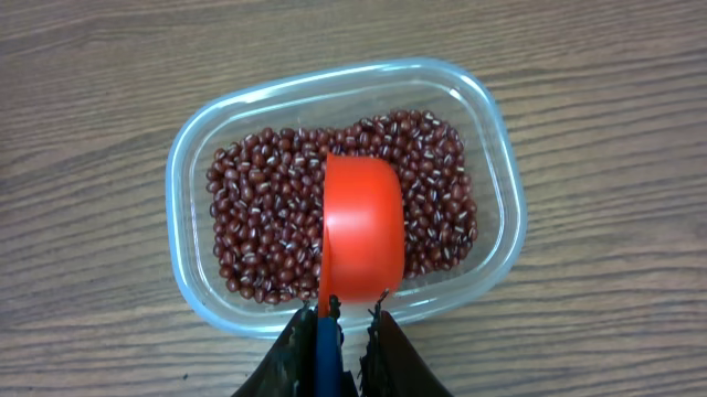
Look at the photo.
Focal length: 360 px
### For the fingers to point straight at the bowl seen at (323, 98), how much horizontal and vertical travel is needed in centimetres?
1 cm left, then 4 cm up

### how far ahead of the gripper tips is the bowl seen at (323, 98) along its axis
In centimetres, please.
~11 cm

